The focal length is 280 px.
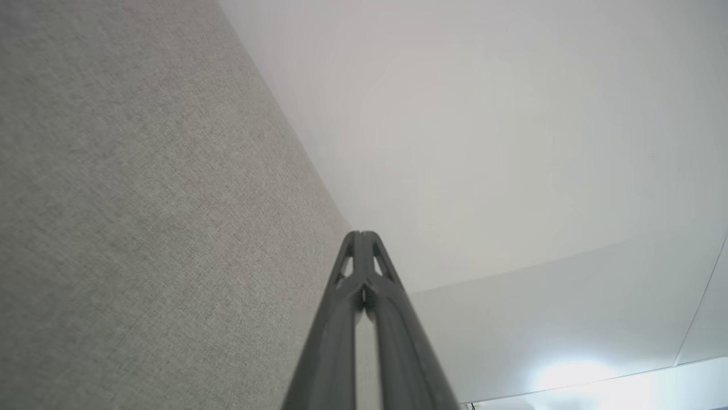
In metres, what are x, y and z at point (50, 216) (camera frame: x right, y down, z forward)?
(-0.144, 0.010, 0.122)

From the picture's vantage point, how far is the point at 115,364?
4.97 inches

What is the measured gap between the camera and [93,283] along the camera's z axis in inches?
5.09

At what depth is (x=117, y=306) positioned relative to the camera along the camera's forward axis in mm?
135

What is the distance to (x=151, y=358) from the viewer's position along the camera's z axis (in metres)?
0.141

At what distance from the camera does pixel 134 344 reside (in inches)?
5.38

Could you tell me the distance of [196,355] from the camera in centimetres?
16.3

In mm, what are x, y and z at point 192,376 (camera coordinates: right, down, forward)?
(-98, 105, 157)

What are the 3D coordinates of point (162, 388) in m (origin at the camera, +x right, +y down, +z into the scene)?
(-0.105, 0.101, 0.141)

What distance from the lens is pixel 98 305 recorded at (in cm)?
12.8

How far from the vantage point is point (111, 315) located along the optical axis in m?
0.132

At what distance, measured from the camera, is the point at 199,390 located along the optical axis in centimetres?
15.7
